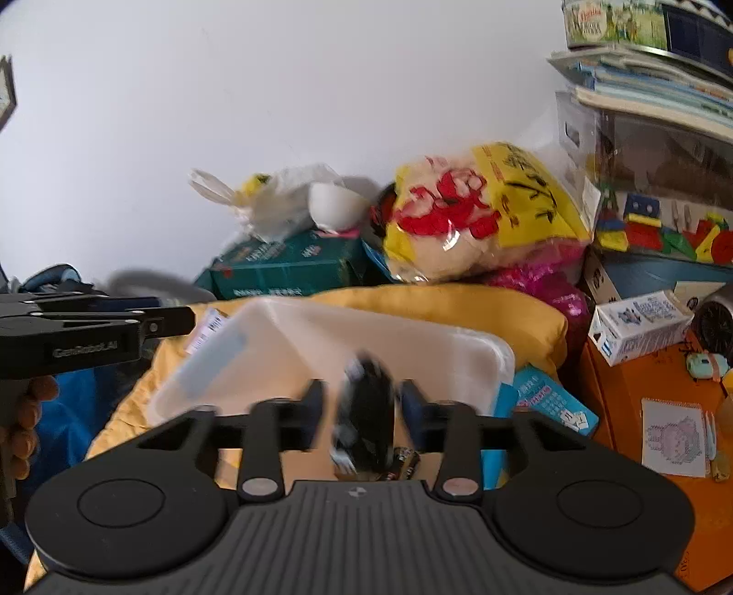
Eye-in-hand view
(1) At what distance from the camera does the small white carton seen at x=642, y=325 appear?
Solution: It's 23.3 cm away.
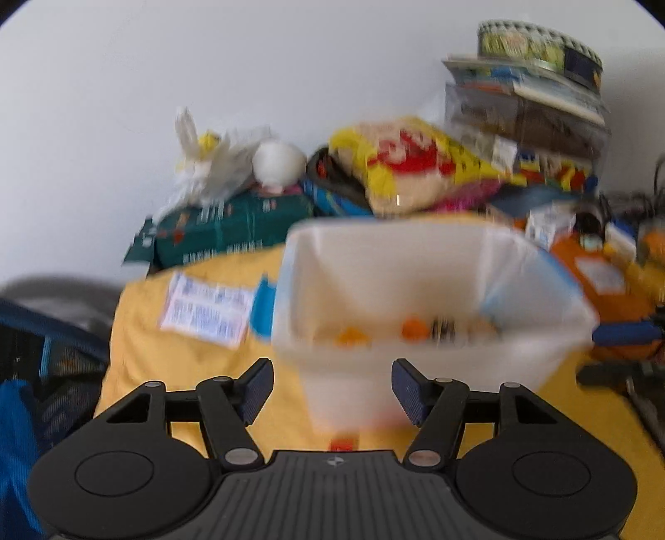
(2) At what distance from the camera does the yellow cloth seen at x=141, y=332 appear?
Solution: It's 34.0 cm away.
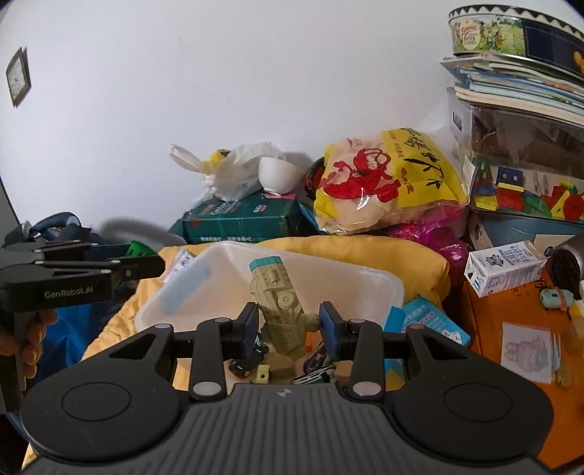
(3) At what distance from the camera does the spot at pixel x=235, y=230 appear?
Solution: It's 56.9 cm away.
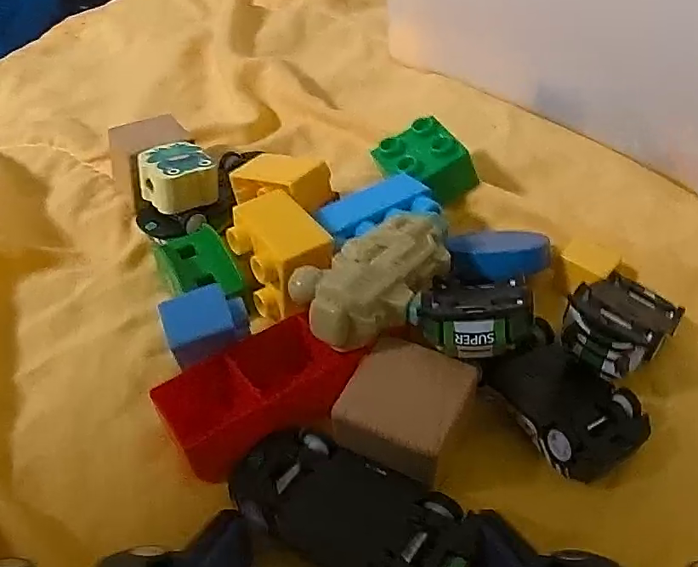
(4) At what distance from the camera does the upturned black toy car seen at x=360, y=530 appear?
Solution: It's 14.2 cm away.
